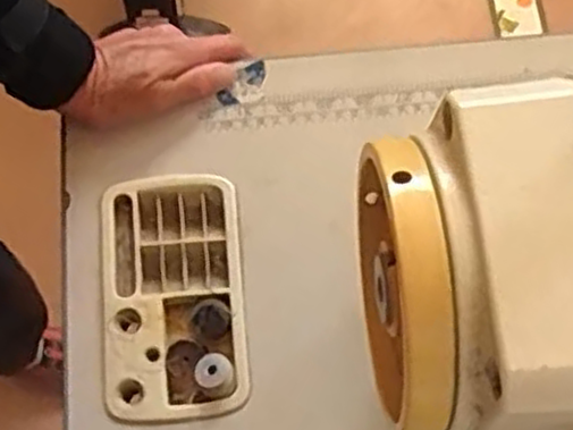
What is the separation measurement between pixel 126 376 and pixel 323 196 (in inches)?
6.51

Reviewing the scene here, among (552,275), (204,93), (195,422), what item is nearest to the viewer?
(552,275)

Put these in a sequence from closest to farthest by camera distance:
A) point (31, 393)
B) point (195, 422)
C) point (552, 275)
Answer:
point (552, 275) → point (195, 422) → point (31, 393)

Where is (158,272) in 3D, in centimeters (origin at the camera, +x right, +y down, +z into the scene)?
(-7.8, 3.5, 50.7)

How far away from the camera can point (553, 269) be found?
261mm

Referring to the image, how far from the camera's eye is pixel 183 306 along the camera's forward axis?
1.641 feet

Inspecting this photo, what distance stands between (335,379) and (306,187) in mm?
123

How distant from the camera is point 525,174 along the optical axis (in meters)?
0.273

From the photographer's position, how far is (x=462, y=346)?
10.65 inches

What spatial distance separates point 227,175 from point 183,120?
45 mm

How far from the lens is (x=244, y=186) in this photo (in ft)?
1.731

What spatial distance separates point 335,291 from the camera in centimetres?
50.9

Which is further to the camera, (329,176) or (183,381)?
(329,176)

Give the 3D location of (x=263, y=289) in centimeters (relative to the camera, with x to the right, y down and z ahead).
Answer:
(-1.4, 4.6, 50.8)

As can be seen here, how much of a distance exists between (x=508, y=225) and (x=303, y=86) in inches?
11.59

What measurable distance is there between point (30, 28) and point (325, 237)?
21.2 centimetres

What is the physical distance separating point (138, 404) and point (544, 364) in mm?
282

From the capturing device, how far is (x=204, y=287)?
501 mm

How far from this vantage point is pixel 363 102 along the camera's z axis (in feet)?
1.764

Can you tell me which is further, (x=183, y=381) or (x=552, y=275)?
(x=183, y=381)

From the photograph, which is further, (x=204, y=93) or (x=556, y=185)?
(x=204, y=93)

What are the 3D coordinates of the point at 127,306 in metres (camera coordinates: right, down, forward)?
(-0.095, 0.055, 0.492)

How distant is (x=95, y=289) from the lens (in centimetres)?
49.9
